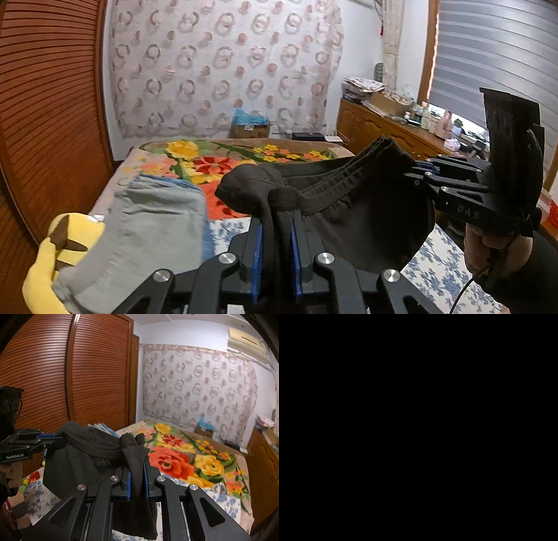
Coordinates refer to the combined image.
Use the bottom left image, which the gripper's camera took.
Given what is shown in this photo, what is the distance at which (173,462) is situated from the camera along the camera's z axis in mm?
777

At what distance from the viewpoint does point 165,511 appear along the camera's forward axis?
0.164ft

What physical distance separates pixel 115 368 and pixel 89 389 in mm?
373

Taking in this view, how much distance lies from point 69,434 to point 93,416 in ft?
2.747

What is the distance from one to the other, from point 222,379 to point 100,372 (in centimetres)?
178.7

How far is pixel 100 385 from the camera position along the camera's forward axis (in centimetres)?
88.9

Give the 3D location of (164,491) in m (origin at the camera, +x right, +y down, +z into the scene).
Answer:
(0.020, 0.044, 0.066)

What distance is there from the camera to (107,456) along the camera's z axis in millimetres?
141

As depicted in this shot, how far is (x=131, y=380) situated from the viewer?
1225mm

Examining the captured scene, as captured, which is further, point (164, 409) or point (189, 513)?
point (164, 409)

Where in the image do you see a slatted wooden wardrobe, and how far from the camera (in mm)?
[52,383], 550 mm

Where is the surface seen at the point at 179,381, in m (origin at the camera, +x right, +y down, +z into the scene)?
(0.752, -0.838, 1.663)

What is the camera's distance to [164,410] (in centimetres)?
202.7

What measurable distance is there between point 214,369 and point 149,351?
4.214ft

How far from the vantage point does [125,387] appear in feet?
3.854

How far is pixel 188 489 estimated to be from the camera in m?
0.064

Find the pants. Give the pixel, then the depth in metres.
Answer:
[84,464], 0.145 metres

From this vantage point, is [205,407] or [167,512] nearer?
[167,512]

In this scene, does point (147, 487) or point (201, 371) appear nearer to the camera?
point (147, 487)

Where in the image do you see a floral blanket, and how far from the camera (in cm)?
(183, 459), 81.1 cm
